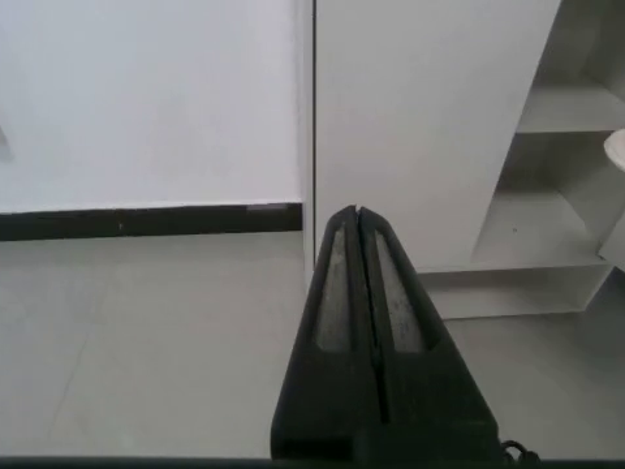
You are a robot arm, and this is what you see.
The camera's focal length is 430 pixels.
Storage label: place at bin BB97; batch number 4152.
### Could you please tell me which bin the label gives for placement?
The label gives bin BB97.

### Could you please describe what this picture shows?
A black two-fingered gripper points out over a pale grey floor, towards a white wall with a black baseboard and a light-coloured cabinet with open shelves on the right.

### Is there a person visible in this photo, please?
No, there is no person visible in the photo.

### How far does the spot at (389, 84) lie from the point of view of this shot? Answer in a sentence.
The depth of the spot at (389, 84) is 0.411 meters.

